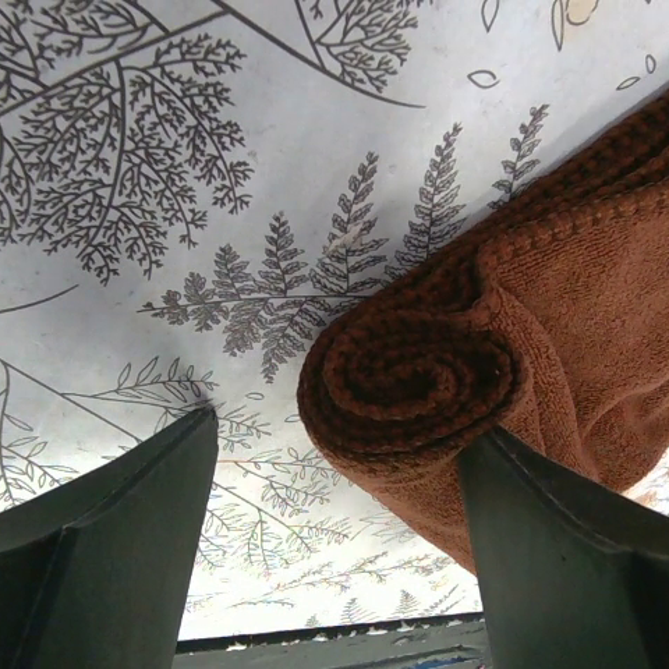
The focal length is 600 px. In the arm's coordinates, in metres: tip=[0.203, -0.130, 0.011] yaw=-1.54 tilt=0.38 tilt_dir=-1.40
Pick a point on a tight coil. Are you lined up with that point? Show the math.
Tight coil: at (406, 390)
Going straight down, the gripper lands at: (333, 419)
Gap right in the image ≈ 0.012 m
Gap up in the image ≈ 0.021 m
Image right, in the arm's axes = (cos(yaw), sin(yaw)) = (cos(-1.54), sin(-1.54)) = (0.031, -1.000)
Image up, in the arm's axes = (-sin(yaw), cos(yaw)) = (1.000, 0.031)
Move = gap right · image right + gap up · image up = 0.012 · (0.031, -1.000) + 0.021 · (1.000, 0.031) = (0.021, -0.011) m
Goal = tip + move = (0.203, -0.130) + (0.021, -0.011) = (0.224, -0.141) m
Distance to move = √(0.021² + (-0.011)²) = 0.024 m
Lined up (within 0.02 m)? 0.024 ≥ 0.02, so no
